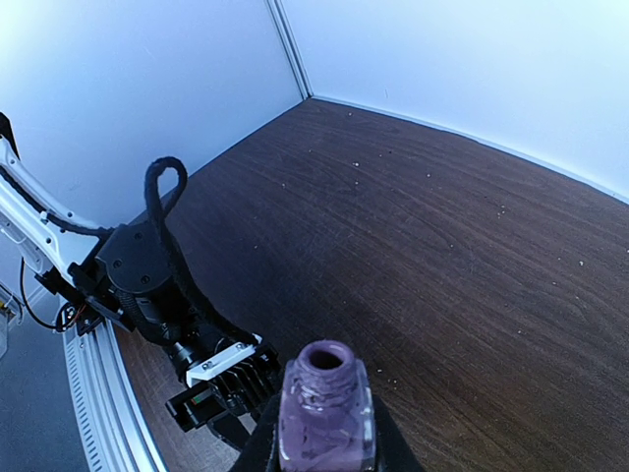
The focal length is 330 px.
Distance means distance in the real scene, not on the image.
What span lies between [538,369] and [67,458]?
64.4 centimetres

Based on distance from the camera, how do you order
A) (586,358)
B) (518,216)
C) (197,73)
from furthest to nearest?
(197,73), (518,216), (586,358)

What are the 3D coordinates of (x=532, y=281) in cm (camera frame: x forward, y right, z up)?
(34.6, 25.9, -5.8)

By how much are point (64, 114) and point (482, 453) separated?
3.026 feet

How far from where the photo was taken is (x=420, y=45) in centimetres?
54.8

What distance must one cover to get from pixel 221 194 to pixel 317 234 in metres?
0.270

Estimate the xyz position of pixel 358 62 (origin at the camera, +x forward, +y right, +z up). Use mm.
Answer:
(703, 91, 398)

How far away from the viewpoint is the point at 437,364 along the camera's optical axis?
1.052 feet

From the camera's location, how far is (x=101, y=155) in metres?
0.660

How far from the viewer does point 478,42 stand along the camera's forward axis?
451 millimetres

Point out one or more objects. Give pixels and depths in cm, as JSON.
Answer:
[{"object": "open purple bottle", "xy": [326, 413], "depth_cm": 6.5}]

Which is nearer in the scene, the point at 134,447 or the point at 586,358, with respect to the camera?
the point at 586,358

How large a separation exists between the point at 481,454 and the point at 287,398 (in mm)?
291

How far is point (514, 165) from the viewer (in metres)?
0.490

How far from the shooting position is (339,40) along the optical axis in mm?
698

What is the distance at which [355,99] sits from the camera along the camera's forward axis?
2.632 feet

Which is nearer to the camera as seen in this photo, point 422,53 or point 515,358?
point 515,358

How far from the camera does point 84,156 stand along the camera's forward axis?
2.071 ft
